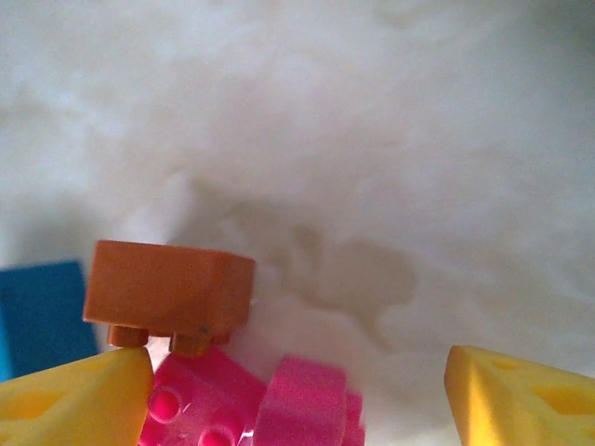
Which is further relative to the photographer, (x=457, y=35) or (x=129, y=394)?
(x=457, y=35)

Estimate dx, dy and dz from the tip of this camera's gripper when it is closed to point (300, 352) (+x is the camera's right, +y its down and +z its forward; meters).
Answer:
(0.000, 0.003, 0.017)

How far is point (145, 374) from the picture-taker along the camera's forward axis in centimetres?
8.9

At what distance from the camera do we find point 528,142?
101 mm

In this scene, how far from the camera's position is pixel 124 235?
0.119m

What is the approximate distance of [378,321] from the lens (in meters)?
0.107

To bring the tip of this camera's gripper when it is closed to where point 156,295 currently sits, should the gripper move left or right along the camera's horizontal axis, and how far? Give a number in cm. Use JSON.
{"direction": "left", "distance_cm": 3.2}

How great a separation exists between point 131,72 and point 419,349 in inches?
4.92

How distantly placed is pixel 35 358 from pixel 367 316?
0.091 m

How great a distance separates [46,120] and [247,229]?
3.13 inches

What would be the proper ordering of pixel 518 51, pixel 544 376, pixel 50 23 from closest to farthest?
pixel 544 376 < pixel 518 51 < pixel 50 23

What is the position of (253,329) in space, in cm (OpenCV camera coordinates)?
(-1.4, 3.2, 11.3)

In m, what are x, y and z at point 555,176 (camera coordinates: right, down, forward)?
(0.072, -0.014, 0.101)

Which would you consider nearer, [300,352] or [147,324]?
[147,324]

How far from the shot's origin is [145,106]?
0.385 ft

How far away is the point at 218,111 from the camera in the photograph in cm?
11.4

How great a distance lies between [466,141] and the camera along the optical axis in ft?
0.341

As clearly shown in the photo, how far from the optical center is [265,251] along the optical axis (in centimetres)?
11.2

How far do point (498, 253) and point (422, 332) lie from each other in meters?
0.031

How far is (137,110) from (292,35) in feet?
0.180

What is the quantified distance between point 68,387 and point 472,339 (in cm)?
10.0

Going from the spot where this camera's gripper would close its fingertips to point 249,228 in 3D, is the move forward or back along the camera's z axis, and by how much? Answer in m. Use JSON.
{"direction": "forward", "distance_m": 0.019}

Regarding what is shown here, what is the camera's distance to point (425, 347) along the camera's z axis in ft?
0.347

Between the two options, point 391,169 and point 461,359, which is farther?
point 391,169

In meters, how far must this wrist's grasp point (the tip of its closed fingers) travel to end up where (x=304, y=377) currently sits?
0.008

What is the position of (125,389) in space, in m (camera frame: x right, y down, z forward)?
(-0.038, 0.036, 0.080)

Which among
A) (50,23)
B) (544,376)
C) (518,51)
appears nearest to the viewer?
(544,376)
